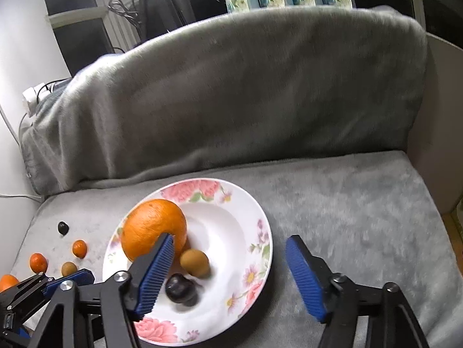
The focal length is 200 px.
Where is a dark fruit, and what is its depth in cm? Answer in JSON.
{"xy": [62, 228], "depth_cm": 27.0}
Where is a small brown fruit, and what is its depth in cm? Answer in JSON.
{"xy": [195, 262], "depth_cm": 16.2}
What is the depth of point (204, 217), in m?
0.214
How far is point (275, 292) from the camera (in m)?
0.147
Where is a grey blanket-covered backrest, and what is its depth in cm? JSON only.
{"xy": [243, 94], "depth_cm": 20.7}
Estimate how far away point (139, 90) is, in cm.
20.7
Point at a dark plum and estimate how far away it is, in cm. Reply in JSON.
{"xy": [182, 289], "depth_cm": 14.8}
